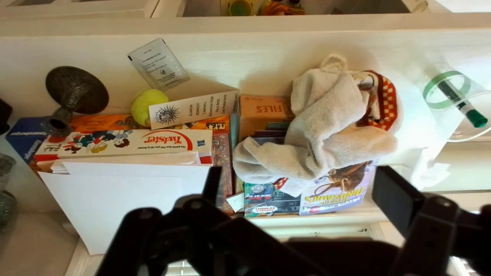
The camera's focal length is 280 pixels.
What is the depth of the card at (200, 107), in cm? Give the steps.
Actual span ≈ 14.6 cm
Edge pixels: (150, 117), (237, 100)
Apparent span = sqrt((237 - 150)^2 + (117 - 100)^2) = 89 px
Distance = focal length * actual span / apparent span = 280 * 14.6 / 89 = 45.9 cm
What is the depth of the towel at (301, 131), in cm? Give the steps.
Actual span ≈ 24.2 cm
Edge pixels: (233, 163), (373, 98)
Apparent span = sqrt((373 - 233)^2 + (163 - 98)^2) = 154 px
Distance = focal length * actual span / apparent span = 280 * 24.2 / 154 = 44.0 cm
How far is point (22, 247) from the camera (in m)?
0.619
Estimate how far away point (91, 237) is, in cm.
55.4
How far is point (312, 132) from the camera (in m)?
0.390
